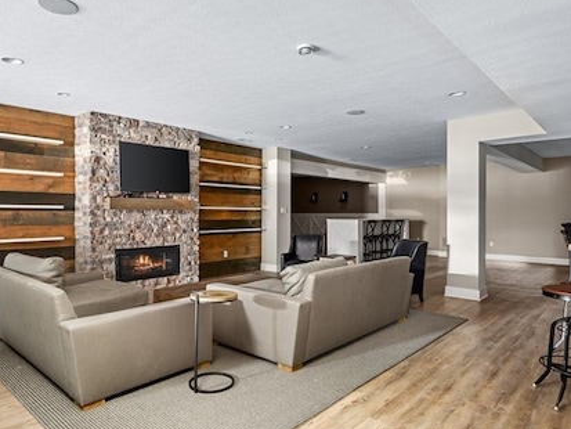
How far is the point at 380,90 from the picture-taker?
457 cm

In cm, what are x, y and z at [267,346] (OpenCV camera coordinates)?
(-16, 106, 343)

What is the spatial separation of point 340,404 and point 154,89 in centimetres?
355

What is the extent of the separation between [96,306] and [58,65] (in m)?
2.21

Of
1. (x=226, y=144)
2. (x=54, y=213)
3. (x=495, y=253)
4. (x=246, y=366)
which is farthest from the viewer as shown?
(x=495, y=253)

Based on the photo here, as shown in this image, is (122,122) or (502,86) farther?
(122,122)

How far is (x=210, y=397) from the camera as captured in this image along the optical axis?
112 inches

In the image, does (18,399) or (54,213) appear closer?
(18,399)

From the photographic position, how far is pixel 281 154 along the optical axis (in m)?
8.59

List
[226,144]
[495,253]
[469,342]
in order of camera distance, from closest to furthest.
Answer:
[469,342] < [226,144] < [495,253]

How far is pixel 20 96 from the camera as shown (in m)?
4.60

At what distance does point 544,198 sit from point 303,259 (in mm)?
6968

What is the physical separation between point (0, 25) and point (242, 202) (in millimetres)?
5720

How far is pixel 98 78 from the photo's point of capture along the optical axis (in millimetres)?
4009

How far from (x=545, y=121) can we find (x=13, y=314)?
594 centimetres

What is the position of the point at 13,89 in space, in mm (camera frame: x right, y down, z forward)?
(-2992, -1372, 4330)

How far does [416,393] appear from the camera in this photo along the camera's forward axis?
3053 mm

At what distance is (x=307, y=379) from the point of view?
319 cm

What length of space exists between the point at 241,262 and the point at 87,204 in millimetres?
3515

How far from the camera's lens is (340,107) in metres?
5.29

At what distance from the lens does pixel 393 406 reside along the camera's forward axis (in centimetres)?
285

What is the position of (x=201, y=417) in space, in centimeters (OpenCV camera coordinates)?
(-52, 123, 258)

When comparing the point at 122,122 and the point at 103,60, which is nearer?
the point at 103,60
